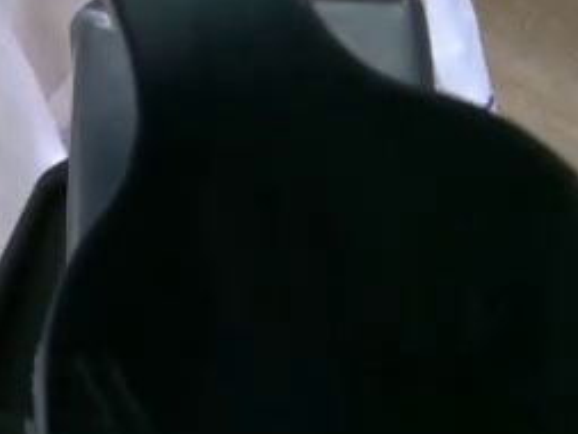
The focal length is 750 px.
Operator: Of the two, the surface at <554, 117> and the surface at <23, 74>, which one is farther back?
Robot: The surface at <554, 117>
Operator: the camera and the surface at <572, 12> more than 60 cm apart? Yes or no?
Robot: No
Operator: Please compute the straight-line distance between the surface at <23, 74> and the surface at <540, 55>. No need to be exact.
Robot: ~16 cm
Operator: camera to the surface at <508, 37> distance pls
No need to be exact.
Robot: ~25 cm
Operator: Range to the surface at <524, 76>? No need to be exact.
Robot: ~25 cm
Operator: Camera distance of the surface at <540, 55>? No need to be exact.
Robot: ~25 cm
